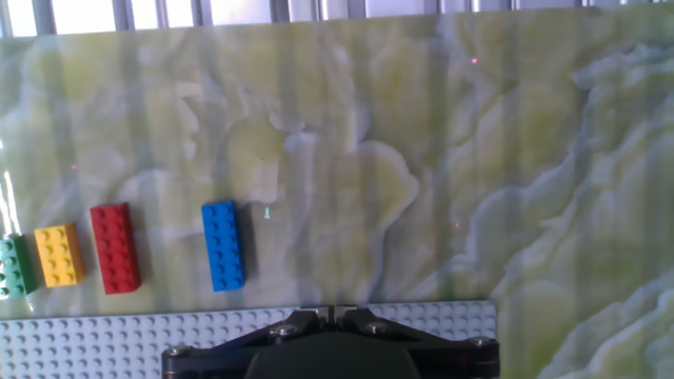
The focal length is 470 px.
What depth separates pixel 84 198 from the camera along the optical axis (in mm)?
258

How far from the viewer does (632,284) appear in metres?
0.278

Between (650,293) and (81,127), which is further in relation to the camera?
(650,293)

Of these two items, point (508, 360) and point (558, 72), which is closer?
point (558, 72)

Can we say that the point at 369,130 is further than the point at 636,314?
No

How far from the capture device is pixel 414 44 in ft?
0.830

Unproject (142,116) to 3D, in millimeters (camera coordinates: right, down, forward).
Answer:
(-105, -36, 253)

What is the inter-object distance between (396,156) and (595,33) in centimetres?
12.4

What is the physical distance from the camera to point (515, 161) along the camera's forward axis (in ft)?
0.868

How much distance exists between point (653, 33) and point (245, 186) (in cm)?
23.6

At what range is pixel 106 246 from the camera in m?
0.251

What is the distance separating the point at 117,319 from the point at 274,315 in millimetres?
87

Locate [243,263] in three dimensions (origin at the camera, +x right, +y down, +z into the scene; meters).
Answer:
(-0.054, 0.044, 0.266)

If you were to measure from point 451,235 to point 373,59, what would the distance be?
10.7 centimetres

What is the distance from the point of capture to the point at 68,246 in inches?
9.97

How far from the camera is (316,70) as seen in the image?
253mm

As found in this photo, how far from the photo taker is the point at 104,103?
251 millimetres

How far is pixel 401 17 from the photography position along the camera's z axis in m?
0.251

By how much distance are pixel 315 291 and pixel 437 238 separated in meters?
0.076

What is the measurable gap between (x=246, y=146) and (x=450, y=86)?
115 millimetres

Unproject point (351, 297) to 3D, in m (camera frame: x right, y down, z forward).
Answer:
(0.006, 0.064, 0.272)
